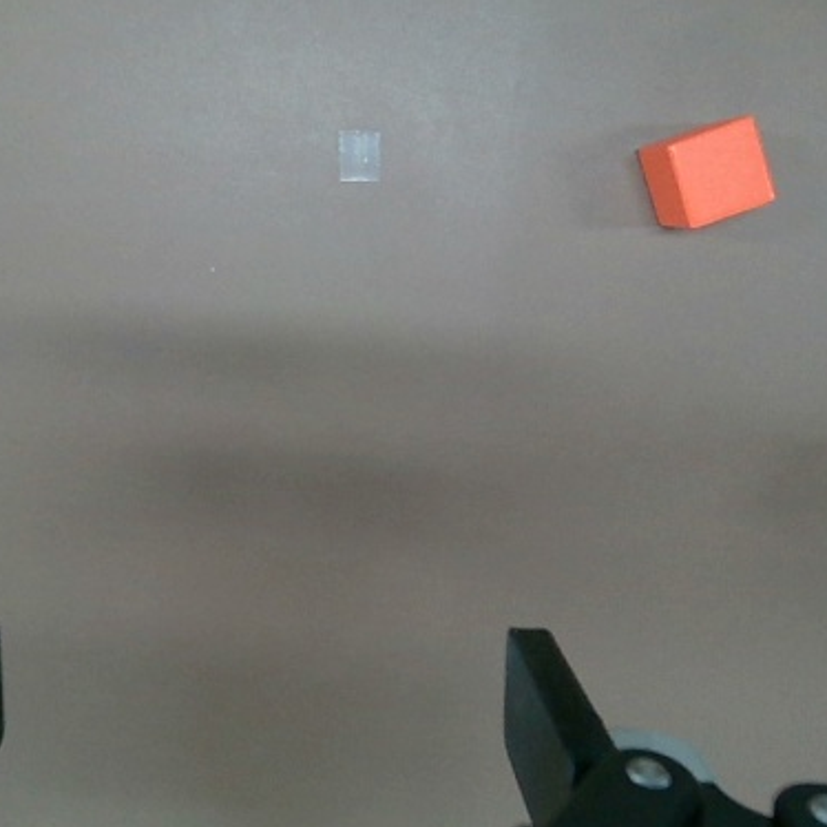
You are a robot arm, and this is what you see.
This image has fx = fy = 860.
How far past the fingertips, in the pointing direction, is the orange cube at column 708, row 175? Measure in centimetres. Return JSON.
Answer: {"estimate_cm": 31.8}
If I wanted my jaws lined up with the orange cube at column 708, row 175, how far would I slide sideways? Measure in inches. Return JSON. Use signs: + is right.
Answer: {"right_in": 9.0}
